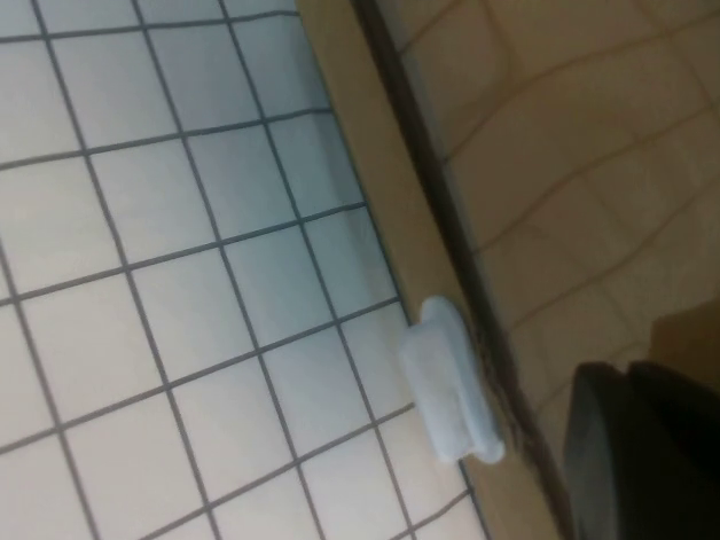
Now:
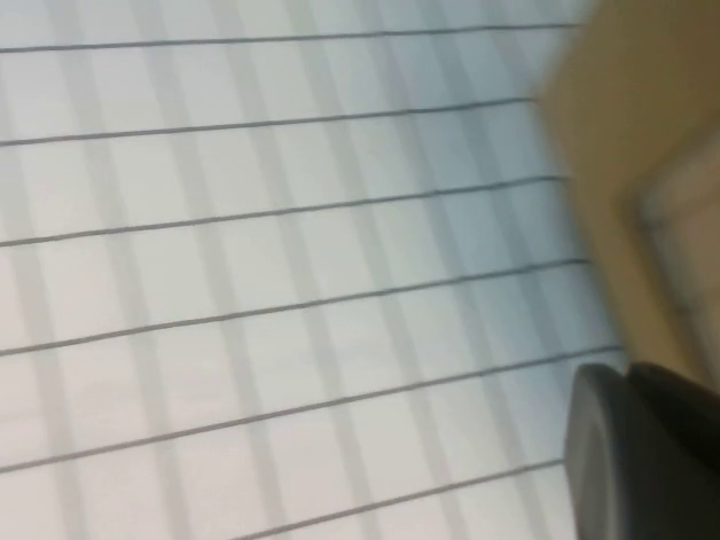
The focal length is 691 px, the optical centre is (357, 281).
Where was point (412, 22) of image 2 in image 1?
out of view
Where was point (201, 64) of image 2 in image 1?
out of view
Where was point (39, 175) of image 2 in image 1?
out of view
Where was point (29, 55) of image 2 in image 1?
out of view
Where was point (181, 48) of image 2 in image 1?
out of view
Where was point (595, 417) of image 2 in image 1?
on the gripper
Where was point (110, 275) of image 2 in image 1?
out of view
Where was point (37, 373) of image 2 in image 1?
out of view
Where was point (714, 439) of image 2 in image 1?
on the gripper
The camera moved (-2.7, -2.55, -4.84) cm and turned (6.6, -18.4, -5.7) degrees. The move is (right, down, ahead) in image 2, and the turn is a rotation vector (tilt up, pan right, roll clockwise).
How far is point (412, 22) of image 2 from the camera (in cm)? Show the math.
Same point in image 1: out of view, so can't triangulate
Depth by eye ~ 40.4 cm
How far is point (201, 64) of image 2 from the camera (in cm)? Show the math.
Same point in image 1: out of view, so can't triangulate
Depth by eye ~ 36.0 cm
